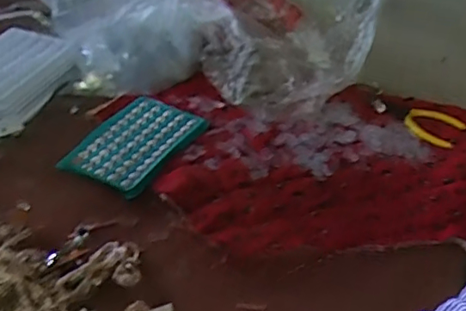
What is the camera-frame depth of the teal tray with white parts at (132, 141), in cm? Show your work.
Edges: (57, 167), (207, 122)
Actual size across the view ≈ 15.9 cm
Size in the image = √((207 − 57)² + (167 − 122)²) = 157 px
Focal length ≈ 520 px
Depth = focal length × actual size ÷ size in the image = 520 × 15.9 ÷ 157 = 52.7 cm
